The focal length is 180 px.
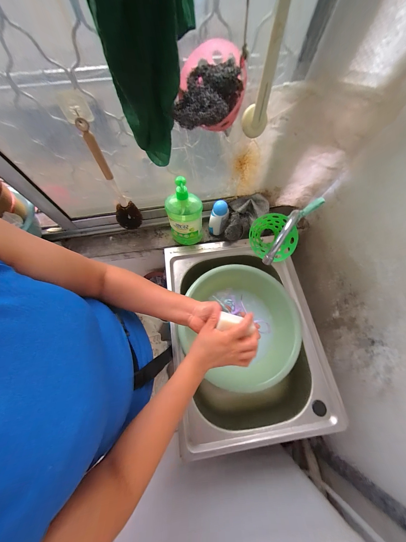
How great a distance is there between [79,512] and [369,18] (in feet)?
2.691

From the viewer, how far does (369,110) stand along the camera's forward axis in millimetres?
419

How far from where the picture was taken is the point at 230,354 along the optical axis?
35.4cm

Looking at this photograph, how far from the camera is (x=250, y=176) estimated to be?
2.055 feet

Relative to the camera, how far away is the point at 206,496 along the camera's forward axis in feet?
1.650

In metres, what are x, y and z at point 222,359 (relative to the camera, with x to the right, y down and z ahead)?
(0.038, 0.171, 0.357)

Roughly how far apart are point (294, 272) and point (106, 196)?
813 mm

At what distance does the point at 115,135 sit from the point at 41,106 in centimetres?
18.1

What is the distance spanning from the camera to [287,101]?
425 millimetres

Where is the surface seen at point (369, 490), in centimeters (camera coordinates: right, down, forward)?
(55.4, 73.1, 61.5)

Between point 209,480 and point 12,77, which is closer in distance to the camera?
point 12,77

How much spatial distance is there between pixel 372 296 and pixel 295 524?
0.574 meters

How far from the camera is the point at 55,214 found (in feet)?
2.017

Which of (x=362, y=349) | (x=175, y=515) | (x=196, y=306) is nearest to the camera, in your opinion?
(x=196, y=306)

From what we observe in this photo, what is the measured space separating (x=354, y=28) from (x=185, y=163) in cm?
51.5

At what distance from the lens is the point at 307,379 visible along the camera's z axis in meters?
0.598

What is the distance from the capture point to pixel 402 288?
0.463 metres

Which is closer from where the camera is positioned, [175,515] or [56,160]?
[175,515]

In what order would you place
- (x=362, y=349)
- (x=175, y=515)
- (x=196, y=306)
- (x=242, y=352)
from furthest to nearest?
(x=362, y=349) → (x=175, y=515) → (x=196, y=306) → (x=242, y=352)

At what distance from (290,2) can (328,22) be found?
0.279 ft

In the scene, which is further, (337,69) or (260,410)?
(260,410)

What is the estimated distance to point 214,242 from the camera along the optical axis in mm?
720

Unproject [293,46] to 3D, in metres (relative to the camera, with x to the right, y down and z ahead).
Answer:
(0.182, -0.452, 0.373)
